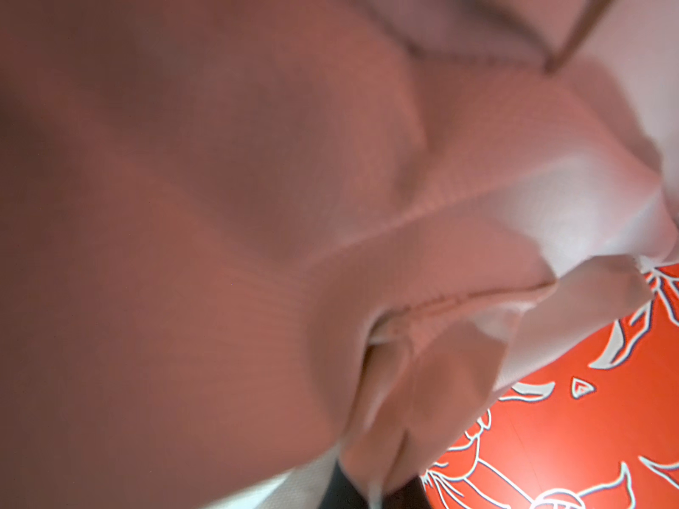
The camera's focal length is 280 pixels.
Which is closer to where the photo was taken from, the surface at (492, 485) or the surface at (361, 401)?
the surface at (361, 401)
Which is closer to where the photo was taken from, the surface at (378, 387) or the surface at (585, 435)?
the surface at (378, 387)
